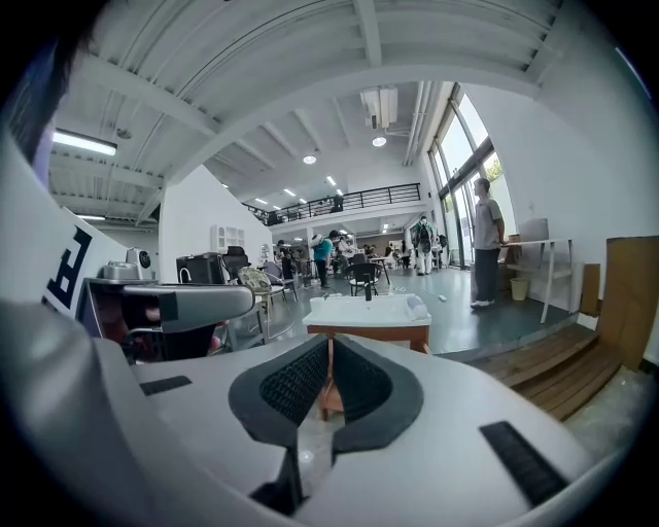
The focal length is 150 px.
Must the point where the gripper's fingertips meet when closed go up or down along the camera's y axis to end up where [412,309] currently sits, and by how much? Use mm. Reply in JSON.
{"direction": "down", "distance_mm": 174}

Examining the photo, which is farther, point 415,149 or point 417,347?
point 415,149

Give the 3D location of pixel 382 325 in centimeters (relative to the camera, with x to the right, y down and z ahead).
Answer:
(22.4, 29.7, 64.0)

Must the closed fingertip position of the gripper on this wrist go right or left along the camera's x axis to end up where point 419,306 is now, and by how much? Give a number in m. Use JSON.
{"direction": "right", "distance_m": 0.388}

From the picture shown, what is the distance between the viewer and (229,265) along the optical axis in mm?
2379

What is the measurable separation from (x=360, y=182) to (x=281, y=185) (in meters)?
3.73

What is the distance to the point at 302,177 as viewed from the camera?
6698 mm

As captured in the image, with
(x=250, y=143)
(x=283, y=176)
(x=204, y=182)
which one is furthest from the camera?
(x=283, y=176)

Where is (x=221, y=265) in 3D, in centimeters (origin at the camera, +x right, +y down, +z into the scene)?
(-197.0, 11.3, 246.2)

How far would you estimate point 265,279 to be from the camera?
146.3 cm

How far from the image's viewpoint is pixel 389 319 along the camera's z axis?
0.66 m

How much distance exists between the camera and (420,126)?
3.56 m

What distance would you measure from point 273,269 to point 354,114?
5567 millimetres

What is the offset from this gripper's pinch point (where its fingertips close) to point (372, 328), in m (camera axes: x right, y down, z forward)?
(0.189, 0.262, 0.547)

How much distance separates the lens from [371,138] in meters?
5.26

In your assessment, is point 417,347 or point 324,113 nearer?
point 417,347

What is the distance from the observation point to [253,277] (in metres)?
1.46

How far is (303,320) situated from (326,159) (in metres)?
7.33

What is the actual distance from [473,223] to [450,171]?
1822 mm

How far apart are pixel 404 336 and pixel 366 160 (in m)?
7.22

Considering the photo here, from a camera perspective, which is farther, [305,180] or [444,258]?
[305,180]

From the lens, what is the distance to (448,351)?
92.0 centimetres

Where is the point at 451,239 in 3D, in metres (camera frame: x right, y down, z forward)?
(3.864, -0.628, 4.295)

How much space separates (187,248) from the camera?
2.74 m

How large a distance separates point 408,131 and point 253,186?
731.6 cm

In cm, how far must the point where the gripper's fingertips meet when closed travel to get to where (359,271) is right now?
190.7

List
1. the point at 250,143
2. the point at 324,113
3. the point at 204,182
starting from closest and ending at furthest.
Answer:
the point at 204,182, the point at 324,113, the point at 250,143
